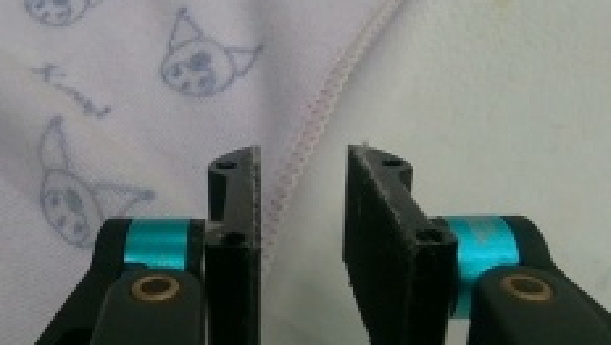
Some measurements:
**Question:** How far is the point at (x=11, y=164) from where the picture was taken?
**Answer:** 13.5 centimetres.

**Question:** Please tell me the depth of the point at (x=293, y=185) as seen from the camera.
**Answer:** 12.4 centimetres.

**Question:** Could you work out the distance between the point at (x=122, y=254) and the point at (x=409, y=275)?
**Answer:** 3.9 centimetres.

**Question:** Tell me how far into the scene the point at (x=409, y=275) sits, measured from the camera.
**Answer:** 7.6 centimetres.

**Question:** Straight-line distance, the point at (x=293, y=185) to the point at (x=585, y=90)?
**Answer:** 8.3 centimetres.

